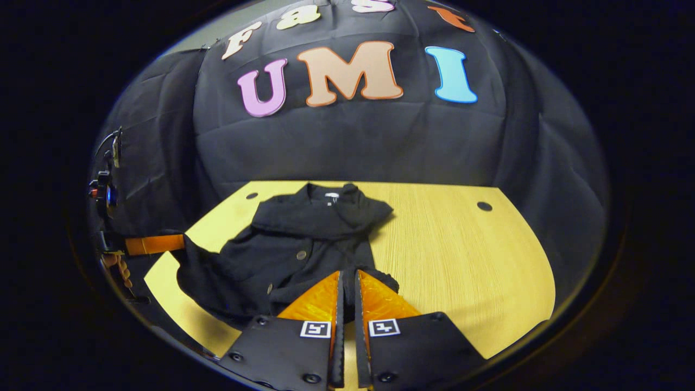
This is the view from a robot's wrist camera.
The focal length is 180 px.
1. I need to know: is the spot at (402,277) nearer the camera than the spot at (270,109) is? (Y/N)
Y
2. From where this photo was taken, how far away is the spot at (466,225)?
34.7 centimeters or so.
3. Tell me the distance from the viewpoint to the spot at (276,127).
Close to 64.1 centimeters.
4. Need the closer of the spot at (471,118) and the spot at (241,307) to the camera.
The spot at (241,307), I think.
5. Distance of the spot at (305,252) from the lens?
I'd estimate 31.5 centimeters.
